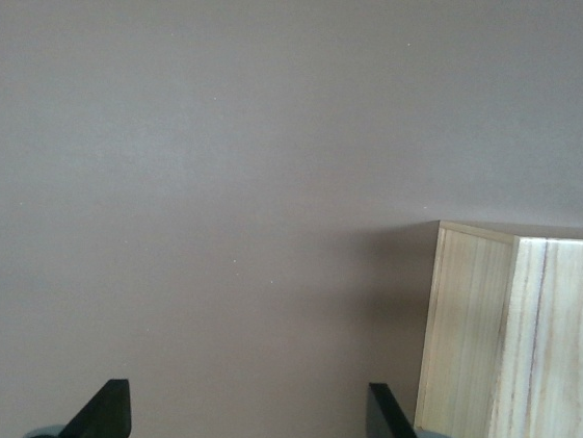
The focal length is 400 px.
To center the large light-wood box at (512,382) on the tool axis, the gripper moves 26.5 cm to the right and 9.7 cm down.
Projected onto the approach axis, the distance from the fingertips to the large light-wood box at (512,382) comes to 25.6 cm.
